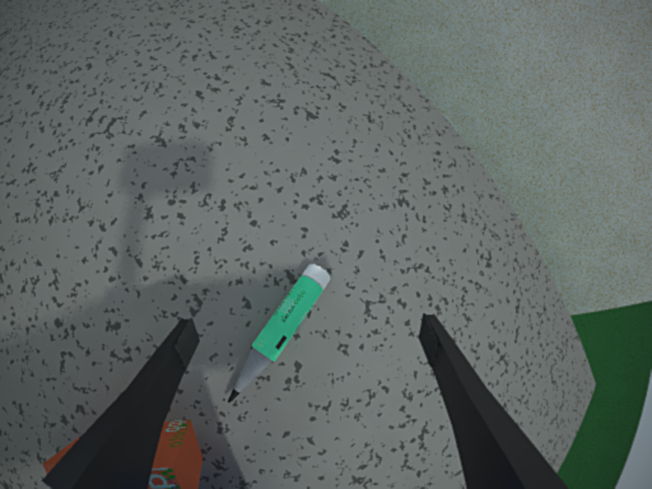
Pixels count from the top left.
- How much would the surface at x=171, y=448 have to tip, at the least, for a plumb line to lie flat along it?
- 0°
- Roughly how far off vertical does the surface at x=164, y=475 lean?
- 89°
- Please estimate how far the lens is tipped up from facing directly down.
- 24°
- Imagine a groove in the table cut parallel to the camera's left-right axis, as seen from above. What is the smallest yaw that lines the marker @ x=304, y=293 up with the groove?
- 56°
